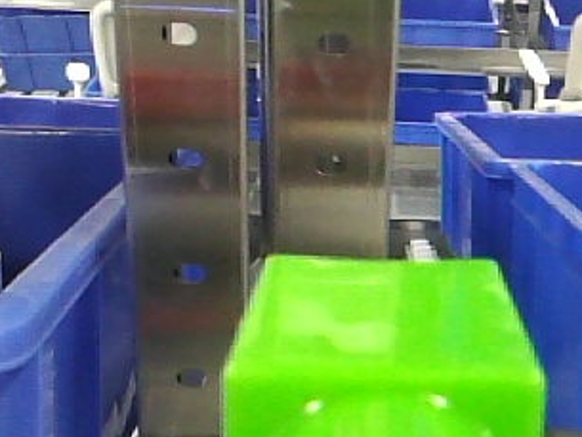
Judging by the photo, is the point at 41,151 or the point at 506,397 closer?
the point at 506,397

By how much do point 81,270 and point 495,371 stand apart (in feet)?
0.970

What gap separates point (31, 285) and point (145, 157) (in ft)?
0.207

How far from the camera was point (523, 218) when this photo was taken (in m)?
0.650

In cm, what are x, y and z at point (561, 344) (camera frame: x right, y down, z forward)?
(15.8, 7.3, 53.9)

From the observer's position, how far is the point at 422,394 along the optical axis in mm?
92

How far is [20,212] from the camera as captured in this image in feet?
2.510

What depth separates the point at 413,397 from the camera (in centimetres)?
9.2

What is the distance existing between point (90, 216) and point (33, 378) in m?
0.122

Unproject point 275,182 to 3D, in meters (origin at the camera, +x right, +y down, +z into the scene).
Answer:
(-0.006, -0.014, 0.373)

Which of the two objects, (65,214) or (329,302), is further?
(65,214)

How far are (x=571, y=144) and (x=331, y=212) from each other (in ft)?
2.914

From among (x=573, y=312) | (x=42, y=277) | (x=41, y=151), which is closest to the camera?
(x=42, y=277)

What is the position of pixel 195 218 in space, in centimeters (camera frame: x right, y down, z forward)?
(-3.7, 0.0, 36.9)

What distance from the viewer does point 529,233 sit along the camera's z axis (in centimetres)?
63.0

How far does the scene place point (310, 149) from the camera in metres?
0.364

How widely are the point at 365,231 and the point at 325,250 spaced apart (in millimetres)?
19

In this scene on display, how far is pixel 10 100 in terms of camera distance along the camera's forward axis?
1.090m

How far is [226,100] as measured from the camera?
0.352m

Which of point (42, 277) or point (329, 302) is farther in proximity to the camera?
point (42, 277)

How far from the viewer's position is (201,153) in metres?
0.360

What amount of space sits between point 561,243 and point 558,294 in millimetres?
32

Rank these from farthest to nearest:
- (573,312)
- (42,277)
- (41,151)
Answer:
1. (41,151)
2. (573,312)
3. (42,277)
